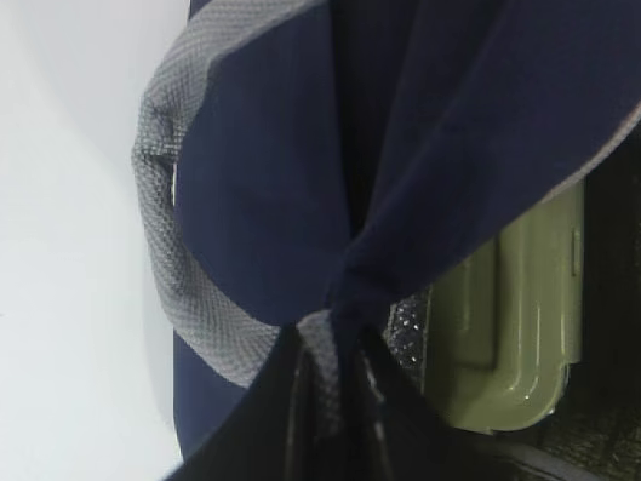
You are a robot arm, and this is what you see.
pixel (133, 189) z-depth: 25.8 centimeters
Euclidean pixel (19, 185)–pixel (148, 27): 8.7 centimeters
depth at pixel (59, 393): 24.9 centimeters
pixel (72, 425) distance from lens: 25.1 centimeters
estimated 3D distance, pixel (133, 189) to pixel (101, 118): 3.3 centimeters
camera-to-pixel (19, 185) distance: 24.3 centimeters
